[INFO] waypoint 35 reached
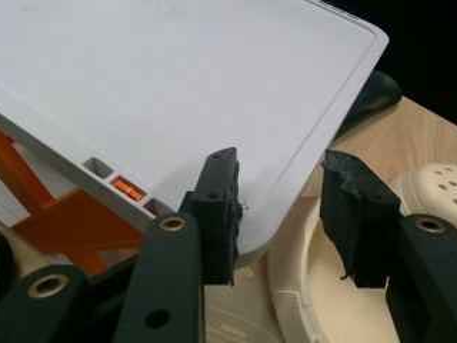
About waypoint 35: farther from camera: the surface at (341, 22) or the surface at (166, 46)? surface at (341, 22)
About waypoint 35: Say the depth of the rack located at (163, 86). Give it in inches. 5.9
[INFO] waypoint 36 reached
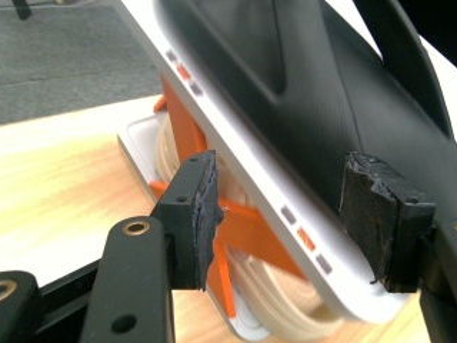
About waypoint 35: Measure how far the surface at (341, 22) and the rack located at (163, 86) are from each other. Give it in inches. 6.8
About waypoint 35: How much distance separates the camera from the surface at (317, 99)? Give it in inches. 6.5
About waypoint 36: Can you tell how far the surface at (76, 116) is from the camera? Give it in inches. 13.4
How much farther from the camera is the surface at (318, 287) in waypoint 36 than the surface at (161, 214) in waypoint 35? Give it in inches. 1.4
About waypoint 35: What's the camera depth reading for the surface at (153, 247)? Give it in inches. 2.6
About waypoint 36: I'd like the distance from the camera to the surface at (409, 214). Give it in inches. 2.8
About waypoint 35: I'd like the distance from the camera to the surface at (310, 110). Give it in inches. 6.2
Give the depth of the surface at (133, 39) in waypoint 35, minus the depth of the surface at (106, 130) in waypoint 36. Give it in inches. -6.6
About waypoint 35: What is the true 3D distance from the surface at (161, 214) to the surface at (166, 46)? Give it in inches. 4.4
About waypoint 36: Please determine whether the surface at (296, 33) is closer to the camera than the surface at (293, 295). yes
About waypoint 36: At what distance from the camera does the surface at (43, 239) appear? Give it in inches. 10.7
